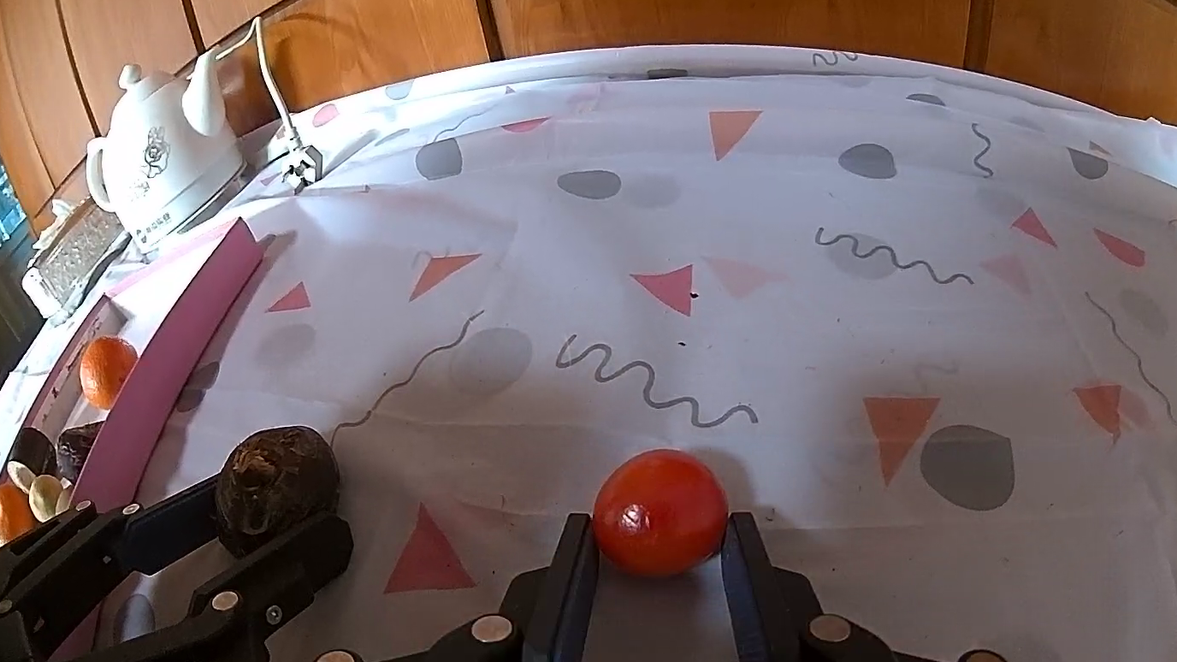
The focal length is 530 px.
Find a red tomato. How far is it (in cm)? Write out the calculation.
Location: (662, 507)
Edge pixels: (601, 549), (716, 479)
Span in the image = sqrt((716 - 601)**2 + (549 - 479)**2) = 135 px
True span ~ 2.9 cm
Depth = focal length * true span / span in the image = 530 * 2.9 / 135 = 11.4 cm
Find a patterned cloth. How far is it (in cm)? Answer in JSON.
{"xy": [995, 349], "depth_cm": 15.3}
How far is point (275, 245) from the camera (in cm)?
24.4
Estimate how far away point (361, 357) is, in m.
0.175
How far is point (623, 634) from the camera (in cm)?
10.8
